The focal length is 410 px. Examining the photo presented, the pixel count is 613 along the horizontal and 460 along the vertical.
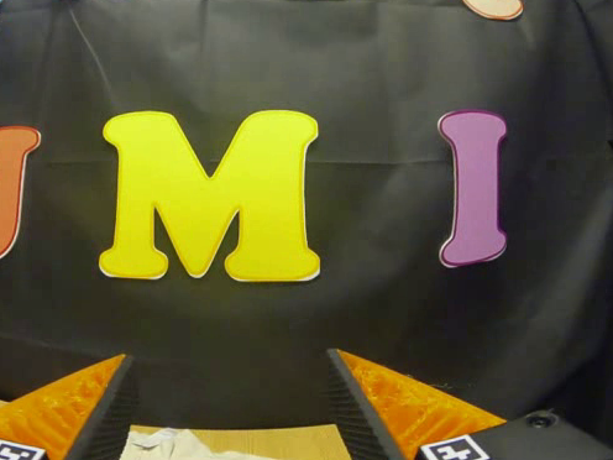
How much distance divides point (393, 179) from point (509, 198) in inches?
9.82

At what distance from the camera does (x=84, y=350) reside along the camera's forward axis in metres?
0.590

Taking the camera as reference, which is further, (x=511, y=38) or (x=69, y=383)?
(x=511, y=38)

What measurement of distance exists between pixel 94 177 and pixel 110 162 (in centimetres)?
4.0

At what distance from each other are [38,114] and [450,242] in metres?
0.785

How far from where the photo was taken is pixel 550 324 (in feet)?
2.313

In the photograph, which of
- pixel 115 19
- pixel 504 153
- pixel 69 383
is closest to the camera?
pixel 69 383

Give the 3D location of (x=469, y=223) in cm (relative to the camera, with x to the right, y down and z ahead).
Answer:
(29.6, -0.6, 67.8)

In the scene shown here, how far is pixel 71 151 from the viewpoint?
0.573 meters

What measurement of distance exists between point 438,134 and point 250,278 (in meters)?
0.433

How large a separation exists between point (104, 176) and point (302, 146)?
1.098 ft

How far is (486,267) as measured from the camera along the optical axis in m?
0.697

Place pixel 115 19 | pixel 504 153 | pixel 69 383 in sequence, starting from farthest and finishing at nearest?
pixel 504 153 > pixel 115 19 > pixel 69 383

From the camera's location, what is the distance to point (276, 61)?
2.093 ft

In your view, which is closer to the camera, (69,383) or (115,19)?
(69,383)

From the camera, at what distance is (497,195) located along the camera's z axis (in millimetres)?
685

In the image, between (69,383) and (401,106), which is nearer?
(69,383)

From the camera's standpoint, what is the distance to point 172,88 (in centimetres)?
60.1

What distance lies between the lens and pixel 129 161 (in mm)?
587

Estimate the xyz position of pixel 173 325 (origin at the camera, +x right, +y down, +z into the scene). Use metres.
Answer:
(-0.211, 0.185, 0.613)

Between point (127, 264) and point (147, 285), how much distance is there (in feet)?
0.166

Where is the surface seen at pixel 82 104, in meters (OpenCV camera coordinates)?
(-0.385, -0.242, 0.573)

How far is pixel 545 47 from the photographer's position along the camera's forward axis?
69.5 centimetres
